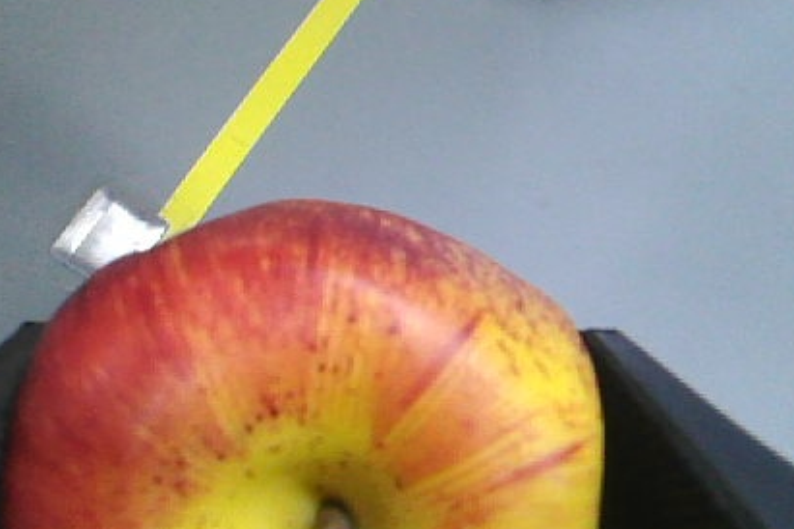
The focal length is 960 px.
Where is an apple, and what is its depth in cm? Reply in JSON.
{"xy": [304, 429], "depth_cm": 9.9}
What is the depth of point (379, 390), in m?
0.098
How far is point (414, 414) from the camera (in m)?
0.098
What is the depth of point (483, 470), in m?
0.098
